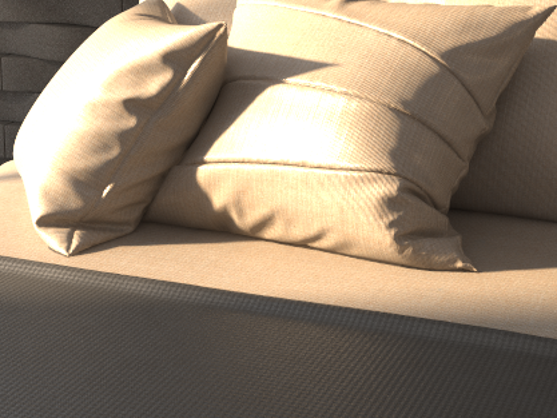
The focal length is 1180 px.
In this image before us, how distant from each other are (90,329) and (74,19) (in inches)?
72.0

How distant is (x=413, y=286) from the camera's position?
1.80 metres

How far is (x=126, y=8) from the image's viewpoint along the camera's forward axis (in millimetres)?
3151

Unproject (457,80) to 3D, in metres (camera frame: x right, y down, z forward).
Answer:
(0.30, -0.21, 1.93)

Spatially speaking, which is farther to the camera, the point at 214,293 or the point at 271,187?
the point at 271,187

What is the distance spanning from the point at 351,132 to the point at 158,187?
39cm

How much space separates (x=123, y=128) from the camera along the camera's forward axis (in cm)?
197

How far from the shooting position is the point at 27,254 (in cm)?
195

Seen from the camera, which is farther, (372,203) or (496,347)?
(372,203)

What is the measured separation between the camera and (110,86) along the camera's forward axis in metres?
1.99

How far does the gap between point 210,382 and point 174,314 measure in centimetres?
22

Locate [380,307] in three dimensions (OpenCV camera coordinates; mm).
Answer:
(148, 142, 1717)

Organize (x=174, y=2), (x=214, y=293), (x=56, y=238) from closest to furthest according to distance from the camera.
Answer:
1. (x=214, y=293)
2. (x=56, y=238)
3. (x=174, y=2)

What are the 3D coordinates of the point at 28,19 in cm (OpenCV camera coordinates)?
(-70, -53, 330)

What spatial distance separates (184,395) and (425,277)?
21.9 inches

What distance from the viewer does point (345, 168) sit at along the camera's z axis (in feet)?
6.11

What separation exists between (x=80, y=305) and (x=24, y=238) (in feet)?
1.28

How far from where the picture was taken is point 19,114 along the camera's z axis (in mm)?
3429

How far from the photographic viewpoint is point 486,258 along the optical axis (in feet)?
6.28

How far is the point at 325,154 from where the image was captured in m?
1.88

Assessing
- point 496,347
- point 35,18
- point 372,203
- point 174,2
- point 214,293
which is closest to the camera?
point 496,347

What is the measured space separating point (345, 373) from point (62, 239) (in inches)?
26.7

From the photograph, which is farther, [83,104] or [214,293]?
[83,104]
